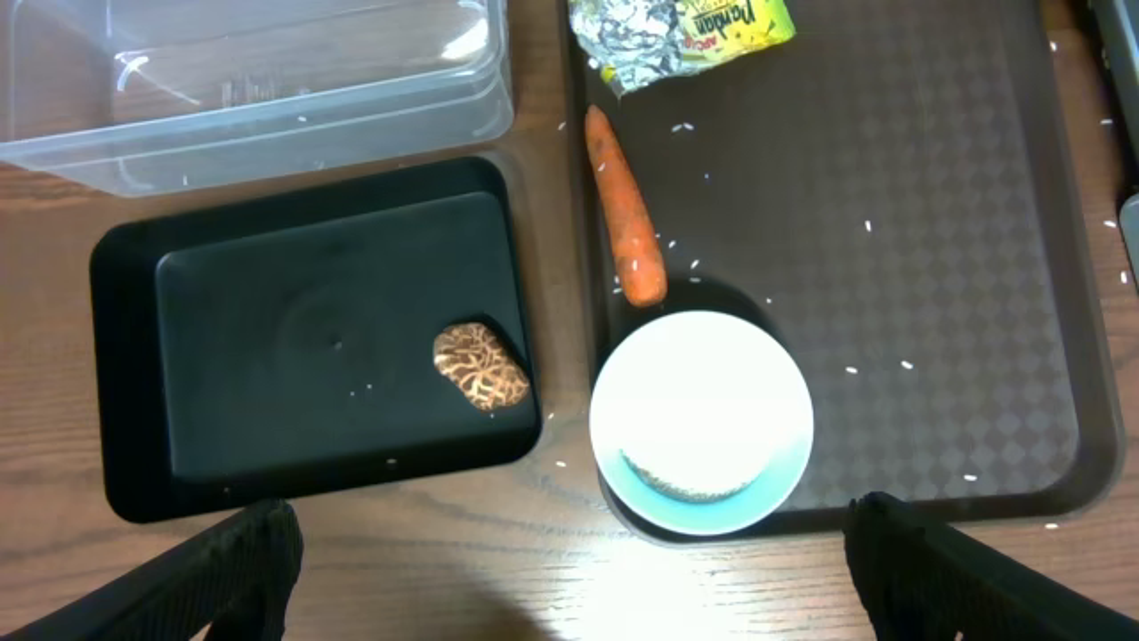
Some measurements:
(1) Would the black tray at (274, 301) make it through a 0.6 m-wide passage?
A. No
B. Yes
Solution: B
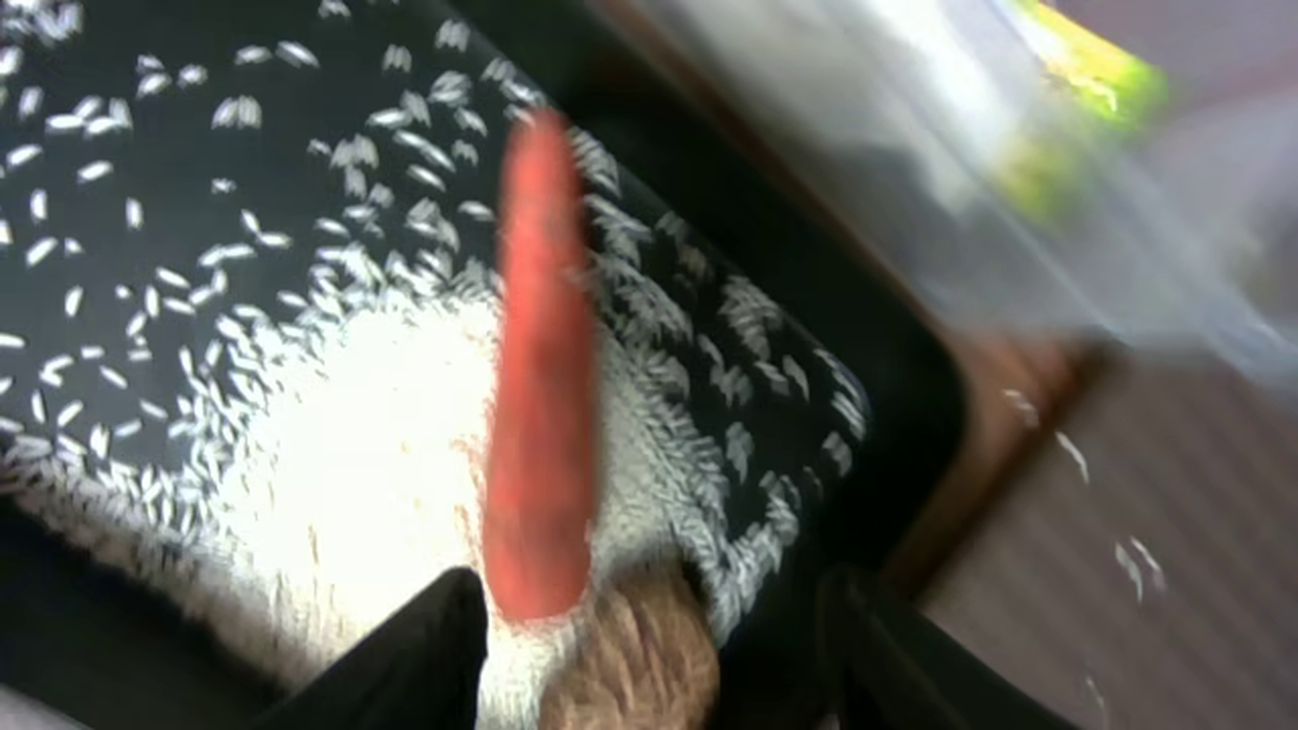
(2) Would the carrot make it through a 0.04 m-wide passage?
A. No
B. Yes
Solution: B
